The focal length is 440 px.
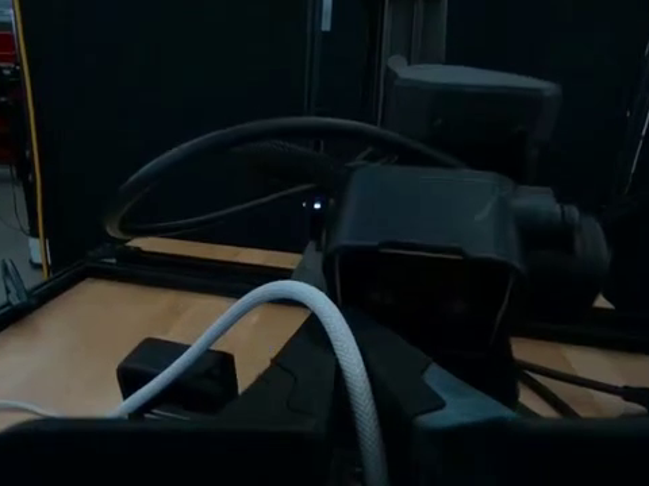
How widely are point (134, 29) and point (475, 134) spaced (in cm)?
109.9

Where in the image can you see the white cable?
[357,385]

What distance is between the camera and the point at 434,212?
0.120 metres

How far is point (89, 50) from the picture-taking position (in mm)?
1046

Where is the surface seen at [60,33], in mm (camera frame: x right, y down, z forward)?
(-657, -523, 1040)

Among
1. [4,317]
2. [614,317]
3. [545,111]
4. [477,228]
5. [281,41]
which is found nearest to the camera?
[477,228]

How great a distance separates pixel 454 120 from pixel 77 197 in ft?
4.128

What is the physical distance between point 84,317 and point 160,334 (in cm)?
9.9

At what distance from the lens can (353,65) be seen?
0.982m

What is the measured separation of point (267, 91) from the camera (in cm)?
101.9

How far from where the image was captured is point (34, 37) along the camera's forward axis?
1.051m

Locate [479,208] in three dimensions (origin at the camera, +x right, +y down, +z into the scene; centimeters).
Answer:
(4.1, -0.9, 12.0)

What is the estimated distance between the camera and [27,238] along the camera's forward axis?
2559 millimetres

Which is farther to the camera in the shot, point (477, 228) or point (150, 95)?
point (150, 95)

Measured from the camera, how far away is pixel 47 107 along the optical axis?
1.108m

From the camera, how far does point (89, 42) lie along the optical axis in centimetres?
104.0

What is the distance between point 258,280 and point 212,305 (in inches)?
2.92

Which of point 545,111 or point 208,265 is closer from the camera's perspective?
point 545,111
